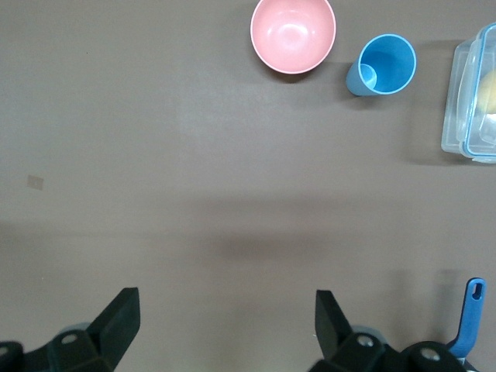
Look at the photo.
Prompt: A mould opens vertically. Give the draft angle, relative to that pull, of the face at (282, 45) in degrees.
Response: 83

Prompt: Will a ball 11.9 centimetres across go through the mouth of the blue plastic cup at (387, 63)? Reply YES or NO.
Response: NO

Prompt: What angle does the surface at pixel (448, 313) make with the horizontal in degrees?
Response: 0

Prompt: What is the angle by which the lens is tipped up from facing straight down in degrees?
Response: 8

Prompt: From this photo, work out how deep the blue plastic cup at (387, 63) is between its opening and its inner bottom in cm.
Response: 10.0

